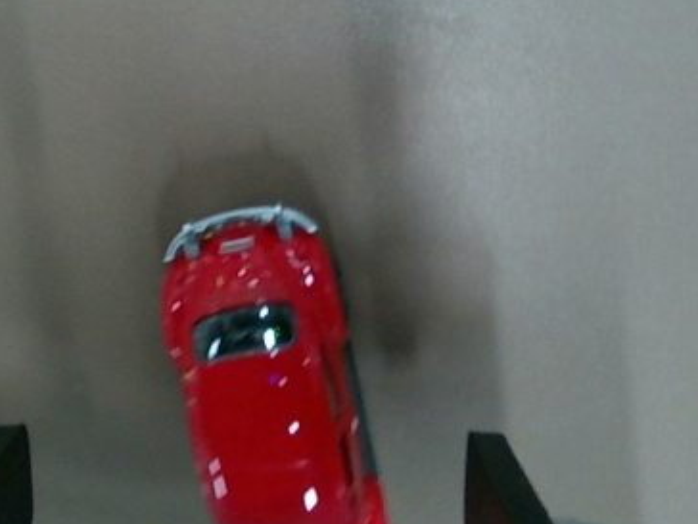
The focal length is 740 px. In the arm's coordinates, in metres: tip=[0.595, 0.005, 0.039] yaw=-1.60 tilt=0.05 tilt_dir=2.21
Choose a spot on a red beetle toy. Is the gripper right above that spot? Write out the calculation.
Red beetle toy: pixel (273, 438)
Where the gripper would land: (255, 449)
Gap right in the image ~ 0.004 m
Gap up in the image ~ 0.003 m
Image right, in the arm's axes = (cos(yaw), sin(yaw)) = (cos(-1.60), sin(-1.60)) = (-0.029, -1.000)
Image up, in the arm's axes = (-sin(yaw), cos(yaw)) = (1.000, -0.029)
Move = gap right * image right + gap up * image up = 0.004 * (-0.029, -1.000) + 0.003 * (1.000, -0.029) = (0.003, -0.004) m
New position = tip + move = (0.595, 0.005) + (0.003, -0.004) = (0.598, 0.001) m
Length of the move = sqrt(0.003**2 + (-0.004)**2) = 0.005 m
Lined up (within 0.02 m)? 0.005 < 0.02, so yes
